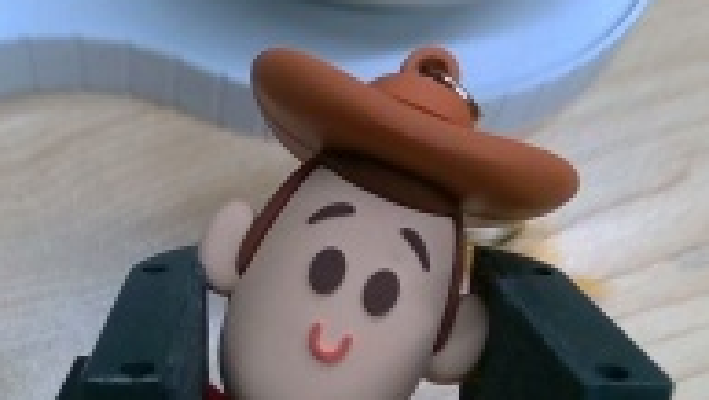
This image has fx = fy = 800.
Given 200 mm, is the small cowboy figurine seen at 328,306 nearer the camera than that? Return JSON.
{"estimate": true}

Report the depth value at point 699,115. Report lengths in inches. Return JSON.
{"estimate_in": 8.0}

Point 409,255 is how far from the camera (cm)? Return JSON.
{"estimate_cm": 9.1}

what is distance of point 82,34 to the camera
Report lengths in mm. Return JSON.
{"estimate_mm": 160}

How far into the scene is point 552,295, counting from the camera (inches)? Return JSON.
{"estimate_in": 3.7}

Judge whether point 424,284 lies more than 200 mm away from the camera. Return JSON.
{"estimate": false}

